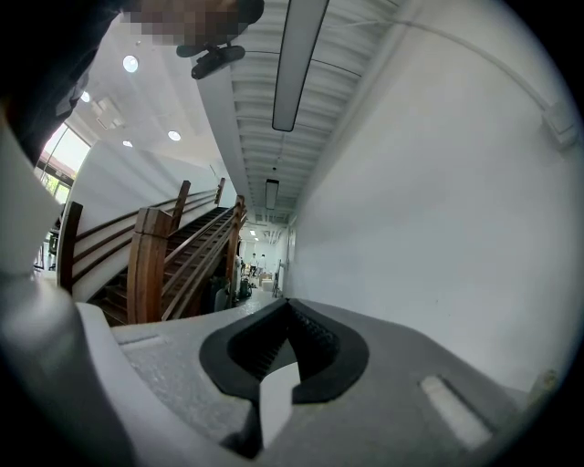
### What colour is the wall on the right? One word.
White

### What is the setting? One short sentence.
It is a bright indoor space with a staircase beside a long passage.

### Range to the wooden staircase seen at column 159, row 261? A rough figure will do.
About 0.8 m.

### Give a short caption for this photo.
Gripper view of an indoor hallway

